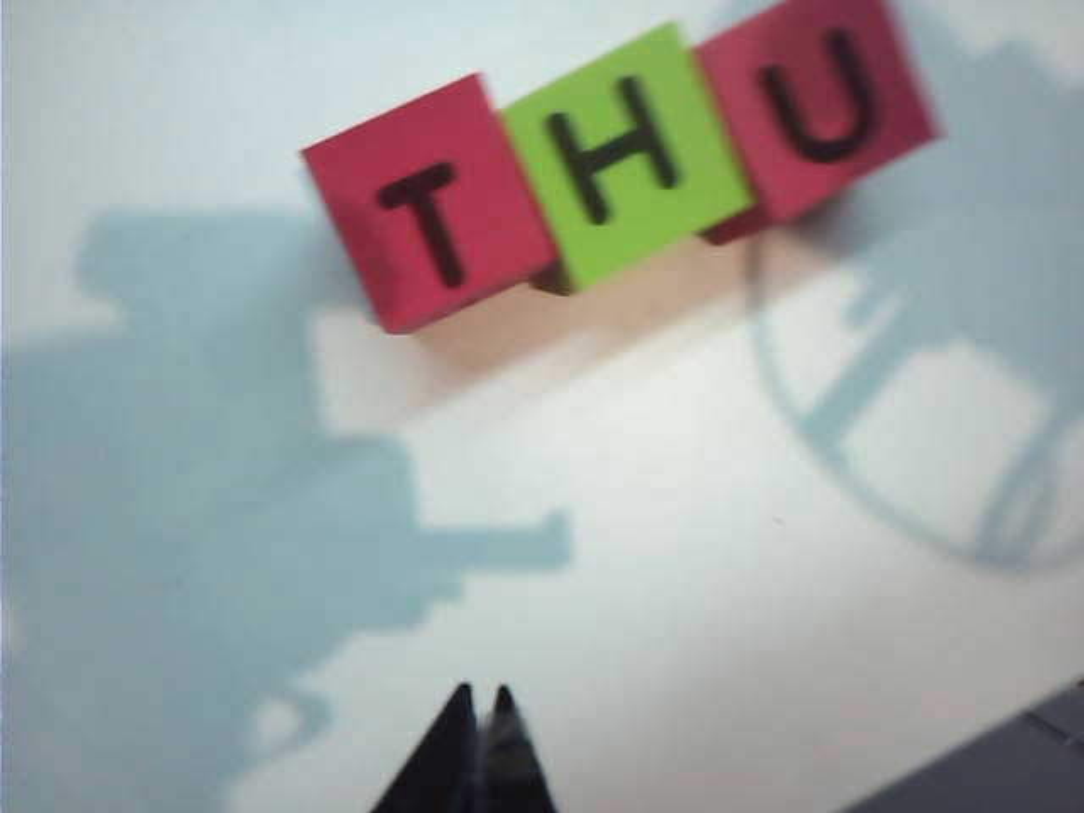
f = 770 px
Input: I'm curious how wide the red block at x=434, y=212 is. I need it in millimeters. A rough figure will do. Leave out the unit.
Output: 49
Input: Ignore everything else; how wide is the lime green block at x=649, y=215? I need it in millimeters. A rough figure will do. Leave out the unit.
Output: 51
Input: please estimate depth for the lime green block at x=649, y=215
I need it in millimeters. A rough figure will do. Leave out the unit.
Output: 202
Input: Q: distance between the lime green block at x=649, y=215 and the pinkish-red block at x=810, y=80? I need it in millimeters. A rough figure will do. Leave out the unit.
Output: 53
